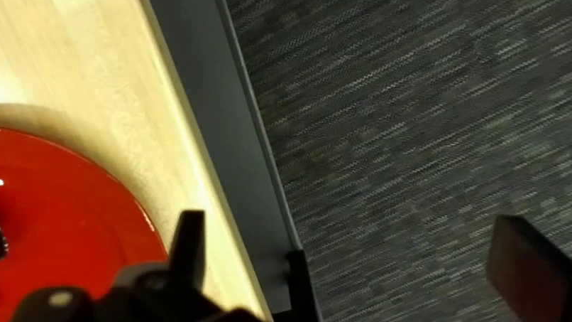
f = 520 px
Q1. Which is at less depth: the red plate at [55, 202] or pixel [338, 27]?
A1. the red plate at [55, 202]

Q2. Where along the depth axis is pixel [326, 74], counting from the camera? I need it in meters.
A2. 1.300 m

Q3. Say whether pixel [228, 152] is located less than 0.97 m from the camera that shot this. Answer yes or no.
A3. no

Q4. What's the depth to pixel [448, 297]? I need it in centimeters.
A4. 159.2 cm

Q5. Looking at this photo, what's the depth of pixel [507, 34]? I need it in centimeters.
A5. 132.1 cm

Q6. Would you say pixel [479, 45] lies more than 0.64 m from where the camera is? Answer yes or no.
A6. yes

